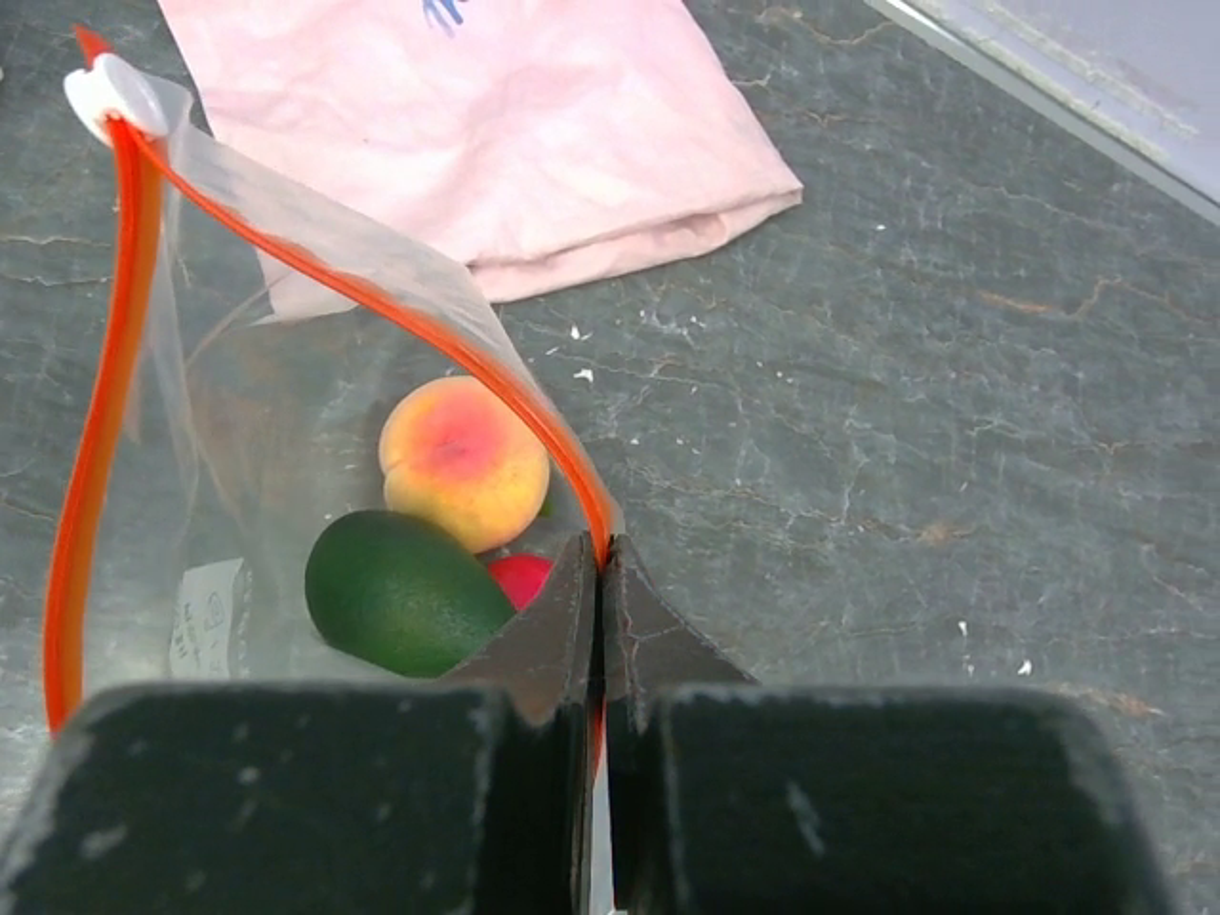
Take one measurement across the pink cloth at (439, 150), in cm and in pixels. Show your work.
Actual size ≈ 30.2 cm
Opposite edges: (237, 150), (774, 150)
Apparent size = 774 - 237 = 537 px
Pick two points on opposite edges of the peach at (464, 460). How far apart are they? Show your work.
Actual size ≈ 7.9 cm
Opposite edges: (387, 420), (543, 501)
Apparent size = √((543 - 387)² + (501 - 420)²) = 176 px
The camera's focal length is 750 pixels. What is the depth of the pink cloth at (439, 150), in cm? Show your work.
Depth = focal length × actual size / apparent size = 750 × 30.2 / 537 = 42.2 cm
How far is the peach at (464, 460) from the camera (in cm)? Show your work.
Depth = focal length × actual size / apparent size = 750 × 7.9 / 176 = 33.7 cm
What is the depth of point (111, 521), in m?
0.35
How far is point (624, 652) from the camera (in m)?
0.09
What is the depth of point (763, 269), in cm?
45.5
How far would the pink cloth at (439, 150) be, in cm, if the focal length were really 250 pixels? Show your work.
Depth = focal length × actual size / apparent size = 250 × 30.2 / 537 = 14.1 cm
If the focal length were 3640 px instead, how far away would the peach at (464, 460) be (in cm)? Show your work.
Depth = focal length × actual size / apparent size = 3640 × 7.9 / 176 = 163.4 cm
